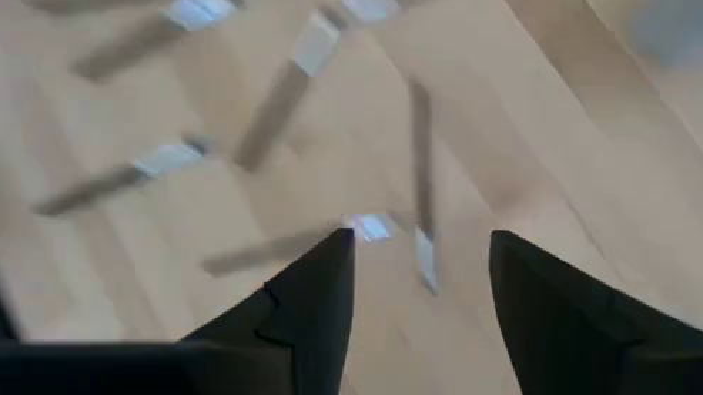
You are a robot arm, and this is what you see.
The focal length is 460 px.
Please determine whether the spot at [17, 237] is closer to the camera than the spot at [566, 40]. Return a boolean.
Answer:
False
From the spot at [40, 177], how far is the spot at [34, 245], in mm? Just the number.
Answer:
51
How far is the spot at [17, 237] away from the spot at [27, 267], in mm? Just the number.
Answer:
24
